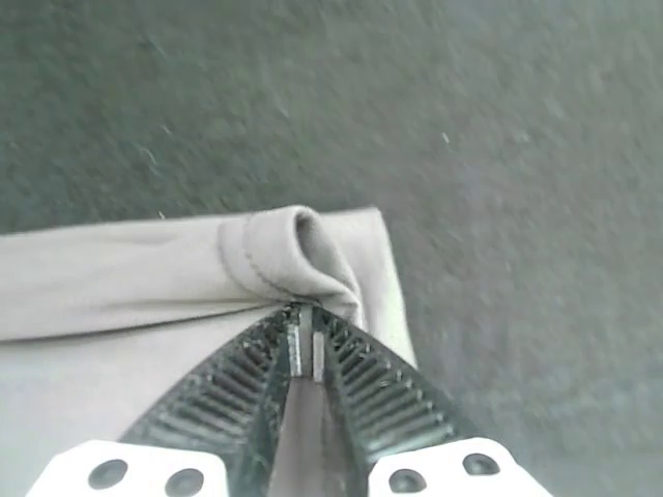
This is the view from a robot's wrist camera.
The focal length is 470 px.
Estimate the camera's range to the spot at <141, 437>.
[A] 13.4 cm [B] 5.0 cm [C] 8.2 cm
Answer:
C
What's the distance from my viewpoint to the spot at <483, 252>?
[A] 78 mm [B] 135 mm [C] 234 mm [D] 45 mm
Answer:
B
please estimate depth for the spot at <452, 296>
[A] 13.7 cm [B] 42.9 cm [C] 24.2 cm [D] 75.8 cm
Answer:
A
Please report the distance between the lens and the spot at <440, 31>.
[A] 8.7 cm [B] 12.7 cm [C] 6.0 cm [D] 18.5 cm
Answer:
B
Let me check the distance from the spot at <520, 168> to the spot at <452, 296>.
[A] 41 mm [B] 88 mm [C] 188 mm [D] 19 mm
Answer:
A
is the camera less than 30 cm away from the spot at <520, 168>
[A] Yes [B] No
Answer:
A
